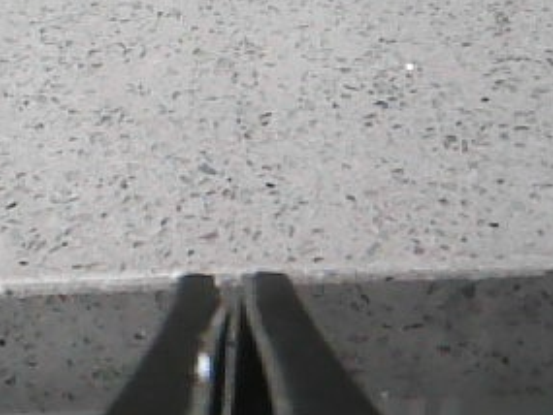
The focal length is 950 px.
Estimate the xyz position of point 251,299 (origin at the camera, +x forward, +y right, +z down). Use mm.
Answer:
(107, -3, 10)

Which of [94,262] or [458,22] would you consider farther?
[458,22]

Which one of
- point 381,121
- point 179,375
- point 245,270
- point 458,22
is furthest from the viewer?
point 458,22

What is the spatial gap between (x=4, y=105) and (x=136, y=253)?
0.212ft

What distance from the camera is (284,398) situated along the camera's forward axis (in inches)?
3.40

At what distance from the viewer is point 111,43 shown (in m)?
0.255

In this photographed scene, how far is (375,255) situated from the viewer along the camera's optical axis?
0.640 ft

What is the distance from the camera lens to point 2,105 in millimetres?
237

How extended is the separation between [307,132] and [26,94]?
0.243ft

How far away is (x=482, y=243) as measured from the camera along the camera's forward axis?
0.196 metres

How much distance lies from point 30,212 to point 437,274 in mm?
87

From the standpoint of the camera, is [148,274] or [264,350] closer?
[264,350]

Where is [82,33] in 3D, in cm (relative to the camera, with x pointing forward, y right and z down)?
(25.9, -5.4, -4.8)

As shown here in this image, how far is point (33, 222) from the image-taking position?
206 mm

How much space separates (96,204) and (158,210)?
0.046 ft

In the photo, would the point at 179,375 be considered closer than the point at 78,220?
Yes

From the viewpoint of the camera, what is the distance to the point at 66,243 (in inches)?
7.95

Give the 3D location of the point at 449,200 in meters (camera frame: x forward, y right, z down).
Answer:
(0.205, 0.036, -0.002)

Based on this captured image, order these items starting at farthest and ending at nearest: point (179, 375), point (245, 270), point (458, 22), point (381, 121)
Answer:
point (458, 22) > point (381, 121) > point (245, 270) > point (179, 375)

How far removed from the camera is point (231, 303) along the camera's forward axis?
0.146 m

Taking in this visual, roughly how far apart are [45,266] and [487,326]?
0.090 meters

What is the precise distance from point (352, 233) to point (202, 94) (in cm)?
6.0

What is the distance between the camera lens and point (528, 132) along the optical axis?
219mm
